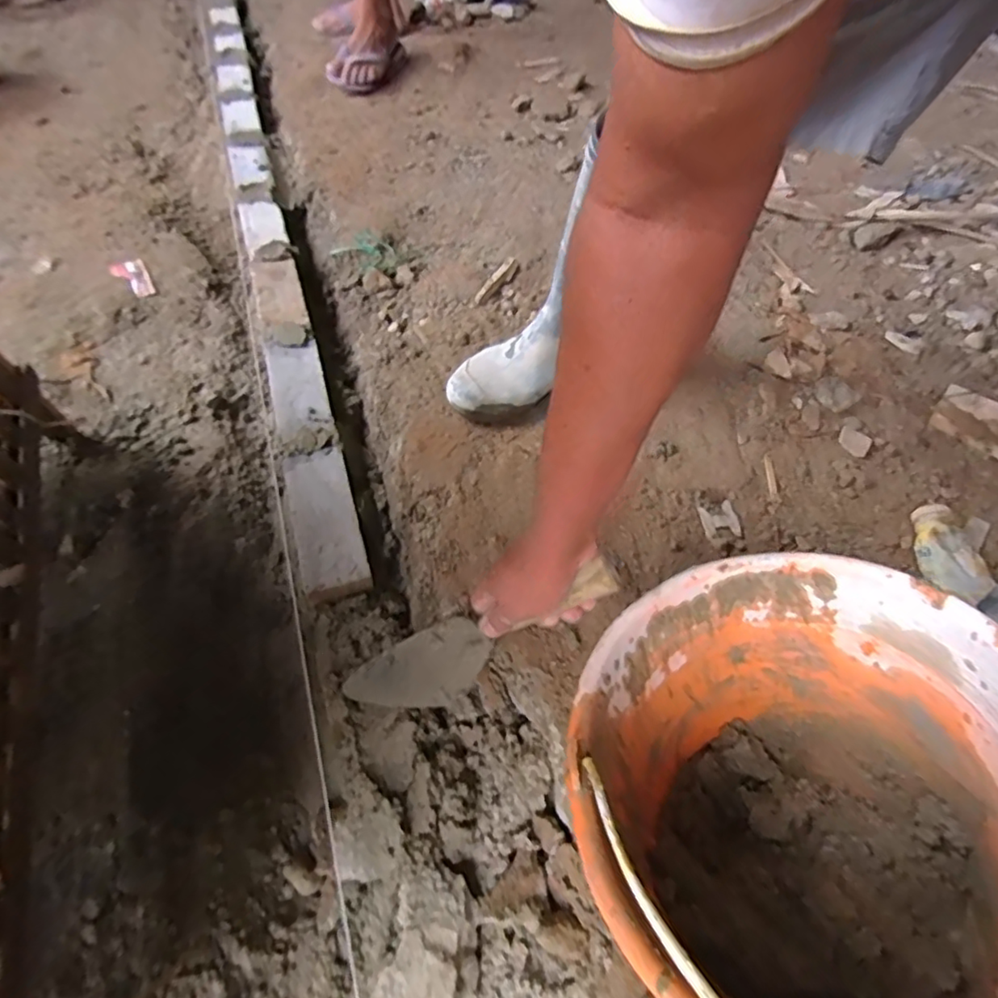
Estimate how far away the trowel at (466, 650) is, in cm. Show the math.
Endpoints: (363, 703), (609, 563)
True size ≈ 26.8 cm
Size in the image = √((609 − 363)² + (703 − 563)²) = 283 px
Focal length ≈ 570 px
Distance from the camera = focal length × true size ÷ size in the image = 570 × 26.8 ÷ 283 = 54.0 cm
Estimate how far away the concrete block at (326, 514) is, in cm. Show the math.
Endpoints: (306, 455), (340, 597)
True size ≈ 17.6 cm
Size in the image = √((340 − 306)² + (597 − 455)²) = 146 px
Distance from the camera = focal length × true size ÷ size in the image = 570 × 17.6 ÷ 146 = 68.7 cm
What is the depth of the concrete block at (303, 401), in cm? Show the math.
Endpoints: (292, 347), (309, 448)
True size ≈ 14.7 cm
Size in the image = √((309 − 292)² + (448 − 347)²) = 102 px
Distance from the camera = focal length × true size ÷ size in the image = 570 × 14.7 ÷ 102 = 82.1 cm
